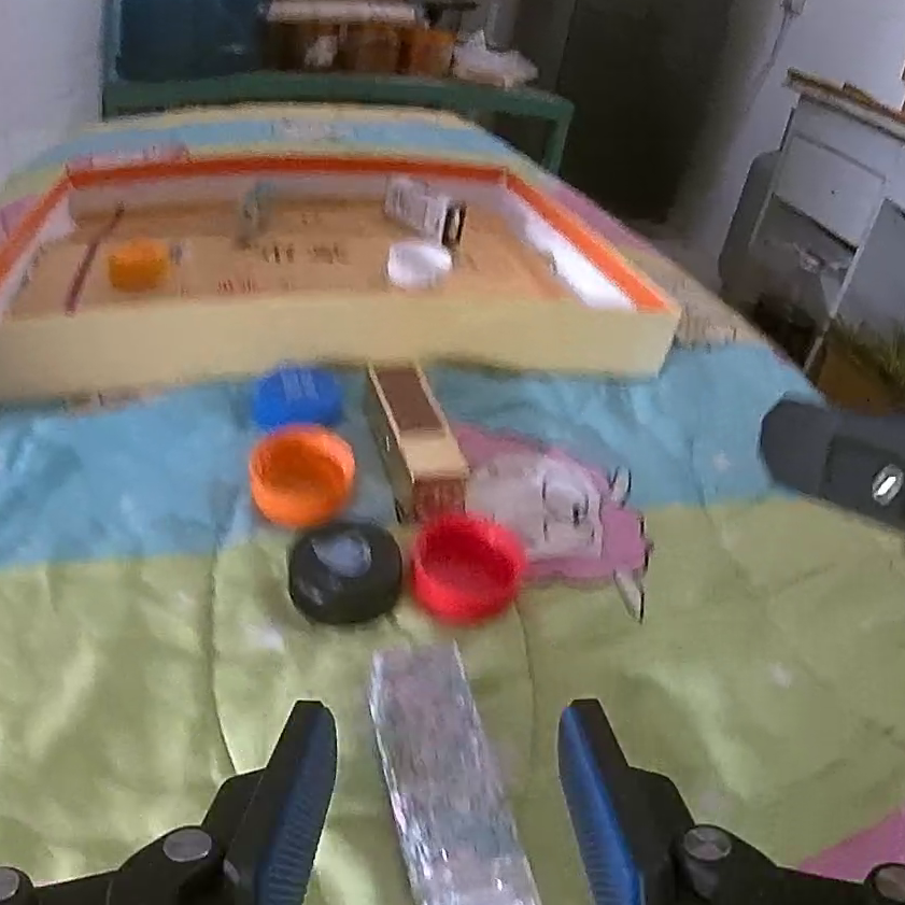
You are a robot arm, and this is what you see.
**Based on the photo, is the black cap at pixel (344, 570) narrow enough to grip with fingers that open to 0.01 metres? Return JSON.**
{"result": false}

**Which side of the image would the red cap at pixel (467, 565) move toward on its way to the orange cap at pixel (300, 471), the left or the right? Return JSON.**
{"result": "left"}

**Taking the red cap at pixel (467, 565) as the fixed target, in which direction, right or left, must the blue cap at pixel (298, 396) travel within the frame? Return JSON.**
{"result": "right"}

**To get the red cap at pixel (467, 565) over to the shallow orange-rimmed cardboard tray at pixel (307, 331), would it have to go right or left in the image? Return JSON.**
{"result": "left"}

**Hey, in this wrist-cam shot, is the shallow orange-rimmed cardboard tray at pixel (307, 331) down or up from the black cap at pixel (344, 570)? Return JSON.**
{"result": "up"}

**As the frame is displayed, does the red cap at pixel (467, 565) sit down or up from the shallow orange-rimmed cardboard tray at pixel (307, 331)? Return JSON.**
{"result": "down"}

